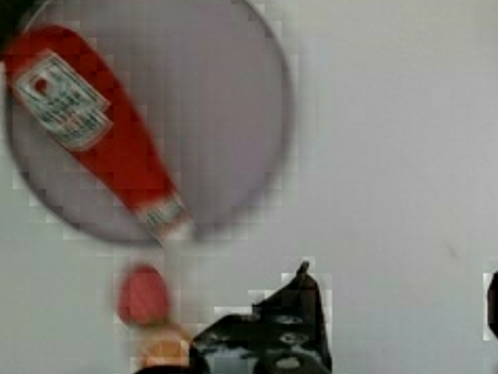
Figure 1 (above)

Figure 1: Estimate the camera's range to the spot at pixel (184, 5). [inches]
Approximately 17.4 inches
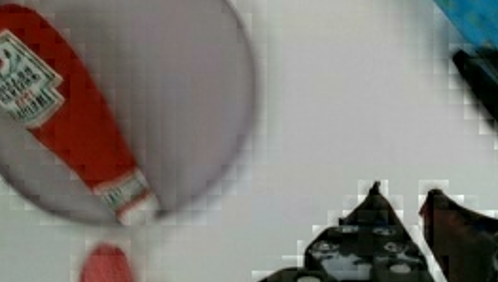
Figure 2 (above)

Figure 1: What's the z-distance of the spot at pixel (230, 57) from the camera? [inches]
Approximately 17.5 inches
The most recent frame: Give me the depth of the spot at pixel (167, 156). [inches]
Approximately 16.5 inches
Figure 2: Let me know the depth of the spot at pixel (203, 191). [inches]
Approximately 16.5 inches
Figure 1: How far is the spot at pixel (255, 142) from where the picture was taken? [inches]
Approximately 17.5 inches
